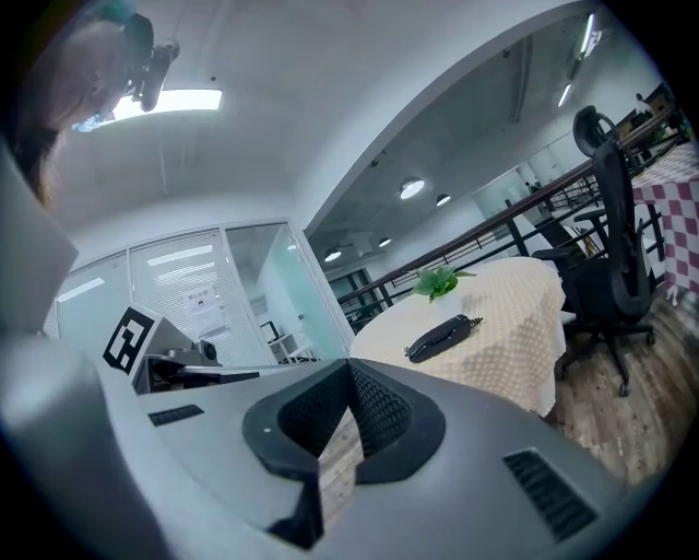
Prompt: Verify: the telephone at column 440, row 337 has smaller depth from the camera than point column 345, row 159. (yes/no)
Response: Yes

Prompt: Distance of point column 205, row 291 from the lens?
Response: 4.4 ft, roughly.

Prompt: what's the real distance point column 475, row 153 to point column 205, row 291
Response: About 22.3 ft apart.

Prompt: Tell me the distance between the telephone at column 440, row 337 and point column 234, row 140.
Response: 10.0 ft or so.

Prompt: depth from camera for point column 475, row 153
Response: Somewhere near 11.4 ft.

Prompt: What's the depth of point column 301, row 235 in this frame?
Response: It's roughly 7.7 ft from the lens.

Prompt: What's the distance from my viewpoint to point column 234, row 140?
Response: I'd say 5.3 ft.

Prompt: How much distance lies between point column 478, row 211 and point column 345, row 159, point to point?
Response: Straight line: 19.0 ft.

